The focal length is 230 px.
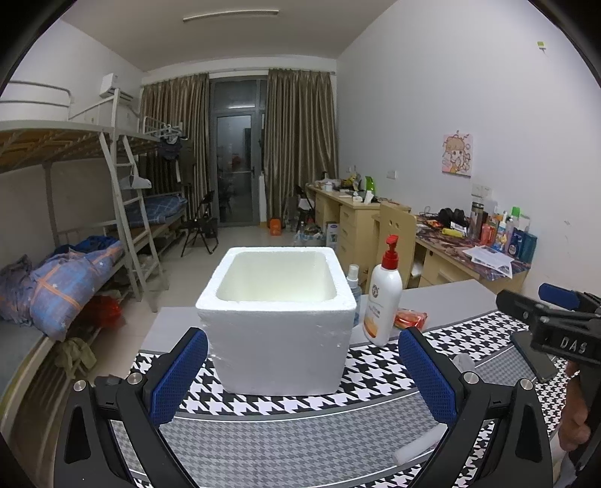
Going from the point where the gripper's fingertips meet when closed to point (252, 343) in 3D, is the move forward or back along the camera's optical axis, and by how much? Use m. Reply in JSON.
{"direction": "forward", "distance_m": 0.113}

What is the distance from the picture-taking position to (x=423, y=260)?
3.688ft

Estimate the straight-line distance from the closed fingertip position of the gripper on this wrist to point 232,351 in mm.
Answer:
159

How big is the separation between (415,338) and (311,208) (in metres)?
3.10

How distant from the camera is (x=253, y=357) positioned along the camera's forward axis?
253mm

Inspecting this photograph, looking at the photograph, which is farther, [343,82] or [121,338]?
[343,82]

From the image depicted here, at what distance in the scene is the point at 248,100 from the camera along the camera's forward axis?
121.00 inches

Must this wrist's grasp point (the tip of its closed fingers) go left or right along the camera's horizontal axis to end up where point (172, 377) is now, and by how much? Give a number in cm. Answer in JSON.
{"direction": "left", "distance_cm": 4.9}

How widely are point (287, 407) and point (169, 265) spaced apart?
2.61 m

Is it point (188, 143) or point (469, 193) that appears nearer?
point (469, 193)

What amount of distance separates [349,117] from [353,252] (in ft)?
7.28

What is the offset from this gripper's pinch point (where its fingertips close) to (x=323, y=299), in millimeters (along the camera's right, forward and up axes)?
(33, 234, -26)

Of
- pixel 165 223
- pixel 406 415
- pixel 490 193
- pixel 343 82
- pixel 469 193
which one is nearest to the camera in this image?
pixel 406 415

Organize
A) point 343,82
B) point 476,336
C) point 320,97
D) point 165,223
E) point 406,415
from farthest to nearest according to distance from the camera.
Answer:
point 320,97, point 343,82, point 165,223, point 476,336, point 406,415

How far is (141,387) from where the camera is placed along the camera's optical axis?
0.06 metres

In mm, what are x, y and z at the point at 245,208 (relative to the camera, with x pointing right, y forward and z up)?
(-959, 3787, 893)

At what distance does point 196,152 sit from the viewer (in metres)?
3.09

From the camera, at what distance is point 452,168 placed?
129.6 centimetres

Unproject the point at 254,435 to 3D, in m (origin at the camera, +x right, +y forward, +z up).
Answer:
(-0.061, 0.229, -0.222)

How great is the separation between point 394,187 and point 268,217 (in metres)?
2.21

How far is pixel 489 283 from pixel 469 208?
82.6cm

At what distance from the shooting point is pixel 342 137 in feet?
10.64

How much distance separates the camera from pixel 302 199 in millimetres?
3131

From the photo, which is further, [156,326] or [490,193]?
[490,193]

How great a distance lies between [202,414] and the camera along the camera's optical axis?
0.812ft

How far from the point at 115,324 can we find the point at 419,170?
2.73 meters

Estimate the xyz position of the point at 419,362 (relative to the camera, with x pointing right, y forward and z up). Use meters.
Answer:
(0.051, 0.084, -0.044)
